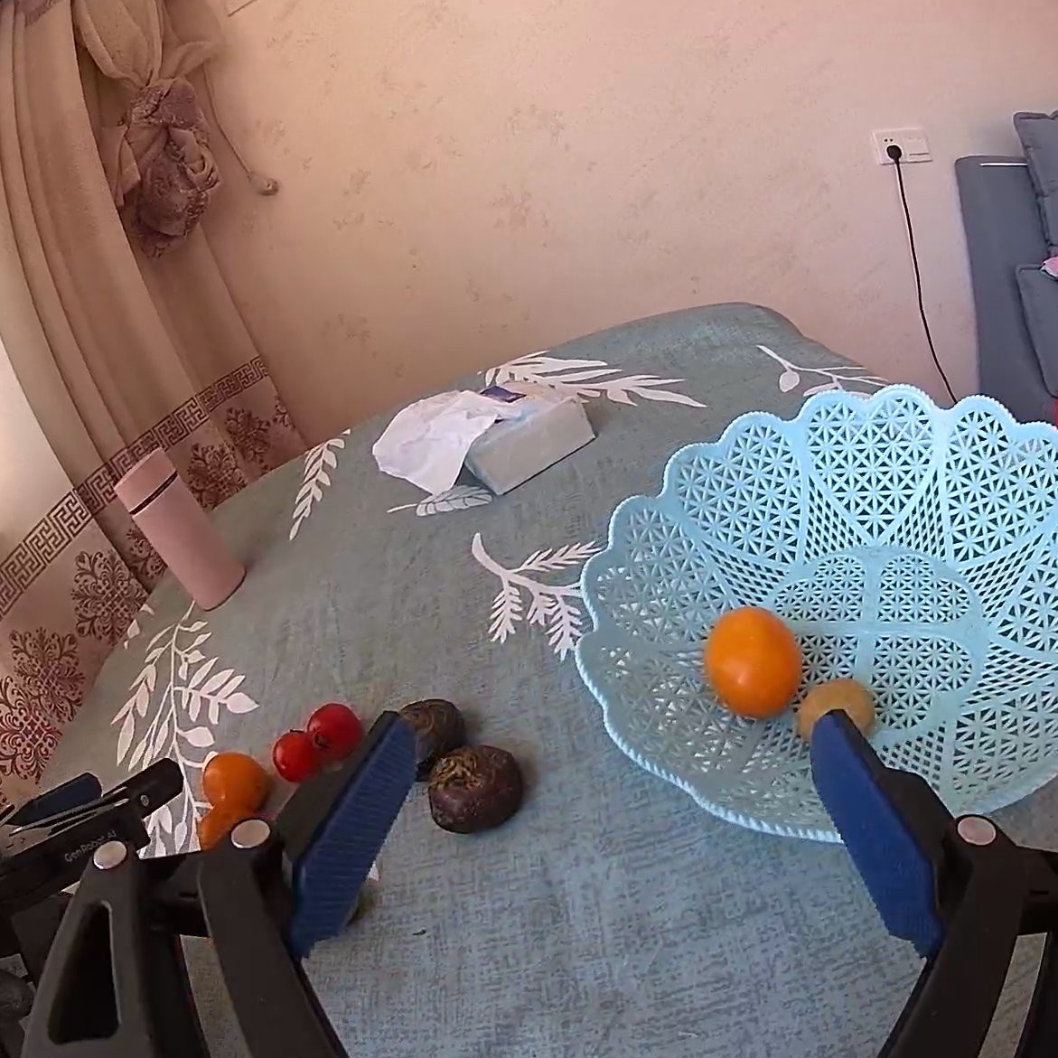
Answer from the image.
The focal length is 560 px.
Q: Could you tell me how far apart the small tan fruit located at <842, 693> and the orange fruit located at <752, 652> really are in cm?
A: 3.5
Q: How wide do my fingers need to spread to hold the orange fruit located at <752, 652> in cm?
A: 3.6
